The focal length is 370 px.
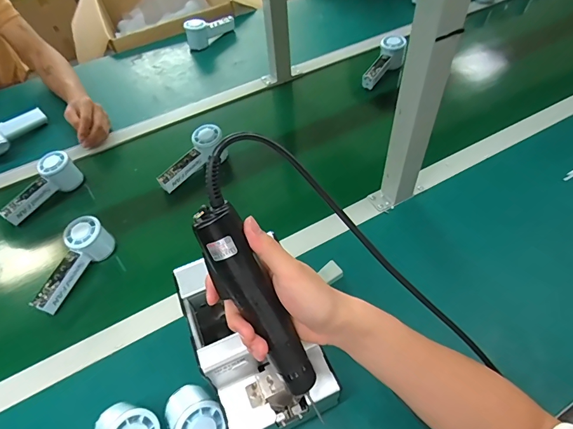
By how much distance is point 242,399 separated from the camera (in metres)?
0.397

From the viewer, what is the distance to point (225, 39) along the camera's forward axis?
106.5 centimetres

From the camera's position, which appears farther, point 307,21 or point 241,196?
point 307,21

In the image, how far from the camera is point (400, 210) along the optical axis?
0.626 m

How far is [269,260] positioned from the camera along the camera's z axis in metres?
0.309

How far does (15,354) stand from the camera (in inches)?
32.64

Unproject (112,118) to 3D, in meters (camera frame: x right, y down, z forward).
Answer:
(-0.403, -0.222, 0.865)

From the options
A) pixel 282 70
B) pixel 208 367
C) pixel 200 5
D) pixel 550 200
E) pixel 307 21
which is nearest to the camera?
pixel 208 367

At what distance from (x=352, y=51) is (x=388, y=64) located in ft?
0.301

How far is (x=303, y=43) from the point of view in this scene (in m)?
1.138

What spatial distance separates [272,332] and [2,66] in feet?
3.806

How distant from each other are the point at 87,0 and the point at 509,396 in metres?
1.502

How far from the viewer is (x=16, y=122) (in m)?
0.809

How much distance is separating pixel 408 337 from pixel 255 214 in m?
0.493

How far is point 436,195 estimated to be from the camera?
2.039 ft

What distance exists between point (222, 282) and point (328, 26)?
0.984 m

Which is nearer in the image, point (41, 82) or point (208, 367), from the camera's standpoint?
point (208, 367)

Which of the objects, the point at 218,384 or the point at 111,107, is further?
the point at 111,107

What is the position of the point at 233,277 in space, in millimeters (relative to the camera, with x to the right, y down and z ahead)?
(-44, 53, 313)

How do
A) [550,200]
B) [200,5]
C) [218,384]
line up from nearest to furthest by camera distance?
1. [218,384]
2. [550,200]
3. [200,5]

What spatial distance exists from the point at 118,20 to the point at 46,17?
1.211 m

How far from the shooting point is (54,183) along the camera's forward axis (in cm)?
70.1

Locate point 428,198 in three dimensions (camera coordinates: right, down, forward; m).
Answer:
(0.237, -0.026, 0.625)
